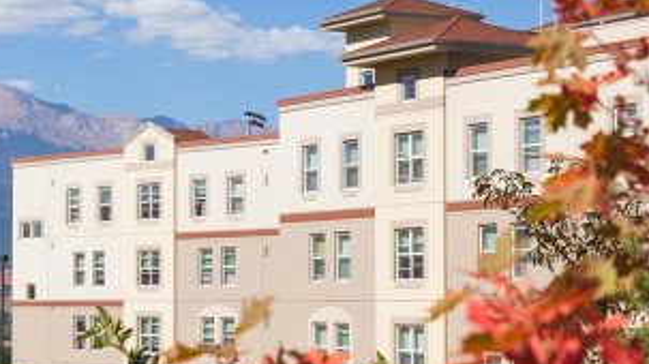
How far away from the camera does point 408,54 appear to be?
40.6 metres

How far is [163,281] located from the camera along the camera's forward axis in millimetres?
54083

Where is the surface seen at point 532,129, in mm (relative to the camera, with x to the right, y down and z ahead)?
(5508, -1395, 37956)

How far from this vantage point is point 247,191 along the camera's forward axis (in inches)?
1994

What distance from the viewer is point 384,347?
43.0 meters

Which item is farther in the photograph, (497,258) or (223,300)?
(223,300)

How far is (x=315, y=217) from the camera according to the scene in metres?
45.3

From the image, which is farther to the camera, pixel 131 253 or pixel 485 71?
pixel 131 253

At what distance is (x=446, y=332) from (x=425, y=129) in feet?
20.4

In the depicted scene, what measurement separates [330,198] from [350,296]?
314 cm

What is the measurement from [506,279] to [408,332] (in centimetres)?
3945

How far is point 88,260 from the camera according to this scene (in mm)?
57473

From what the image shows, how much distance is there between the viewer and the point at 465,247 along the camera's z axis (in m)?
39.8

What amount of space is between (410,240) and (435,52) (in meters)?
5.68

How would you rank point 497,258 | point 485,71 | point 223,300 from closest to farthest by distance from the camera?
1. point 497,258
2. point 485,71
3. point 223,300

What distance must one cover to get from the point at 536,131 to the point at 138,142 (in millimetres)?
21525

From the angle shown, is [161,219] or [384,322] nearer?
[384,322]

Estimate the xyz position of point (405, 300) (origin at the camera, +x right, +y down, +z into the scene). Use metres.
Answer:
(2.40, 3.52, 42.04)

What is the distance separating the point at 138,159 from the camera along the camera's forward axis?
55.3 m

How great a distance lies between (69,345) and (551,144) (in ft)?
91.9

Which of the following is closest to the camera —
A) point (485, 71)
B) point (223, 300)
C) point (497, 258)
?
point (497, 258)

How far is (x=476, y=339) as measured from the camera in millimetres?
2452

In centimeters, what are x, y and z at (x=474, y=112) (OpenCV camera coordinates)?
(413, -192, 3931)
